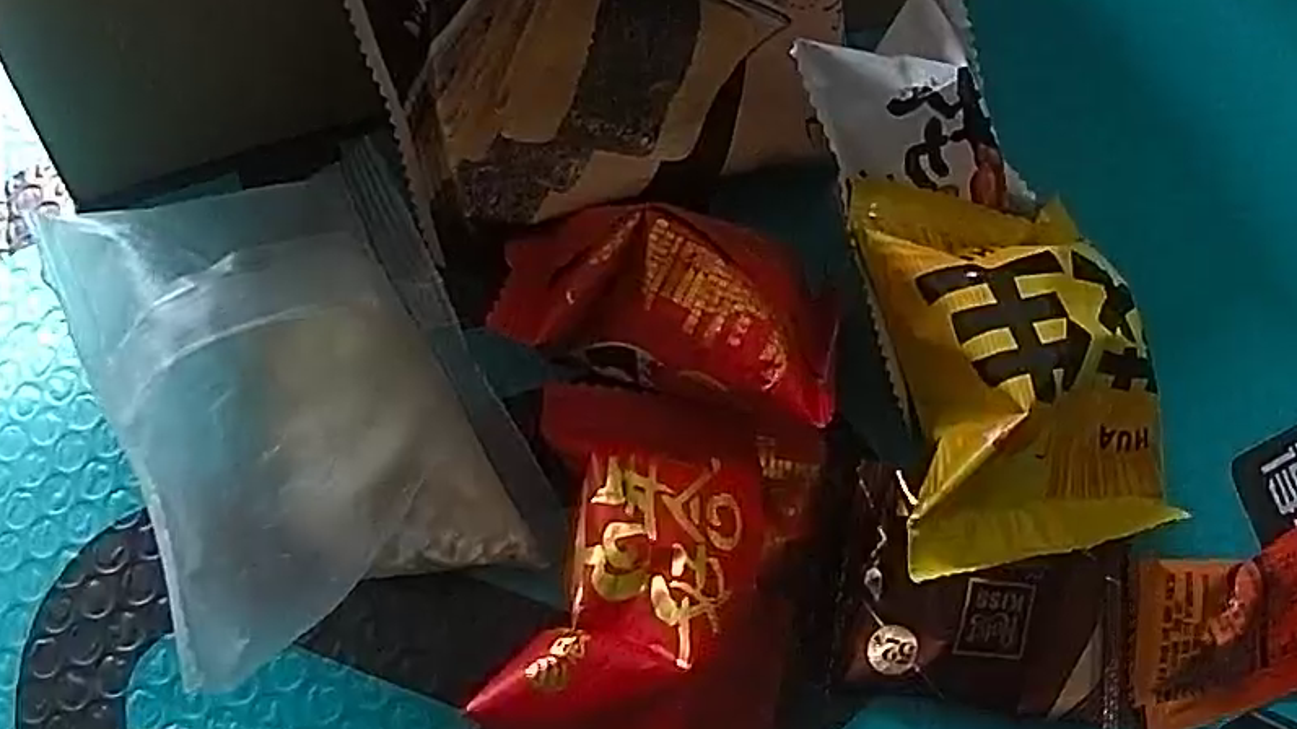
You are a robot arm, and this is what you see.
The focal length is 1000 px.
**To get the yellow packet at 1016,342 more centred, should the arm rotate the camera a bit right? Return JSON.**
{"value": "yes"}

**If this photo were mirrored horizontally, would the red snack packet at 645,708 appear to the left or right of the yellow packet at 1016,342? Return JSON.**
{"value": "right"}

